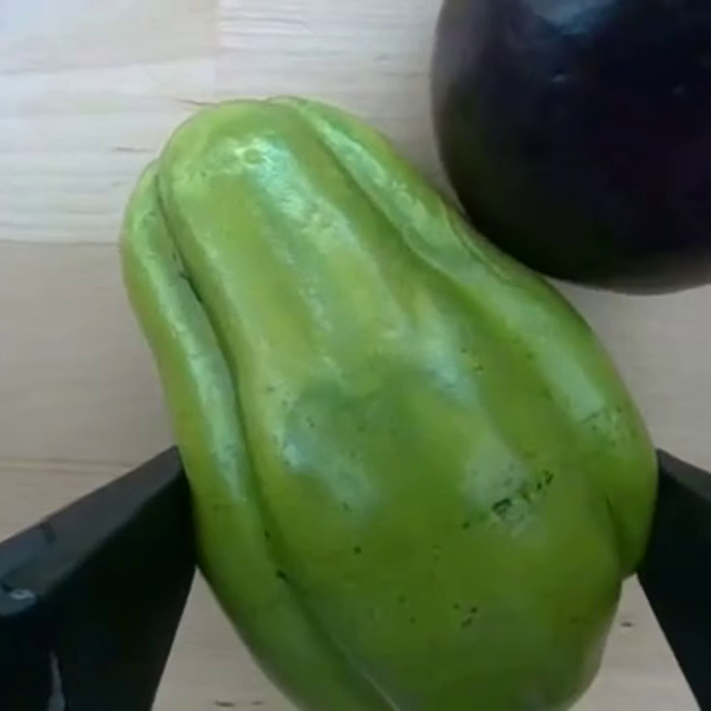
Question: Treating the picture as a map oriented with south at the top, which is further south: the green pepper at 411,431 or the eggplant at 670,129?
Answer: the eggplant

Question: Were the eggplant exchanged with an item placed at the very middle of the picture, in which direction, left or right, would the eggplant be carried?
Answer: left

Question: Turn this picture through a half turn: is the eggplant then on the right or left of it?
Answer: left

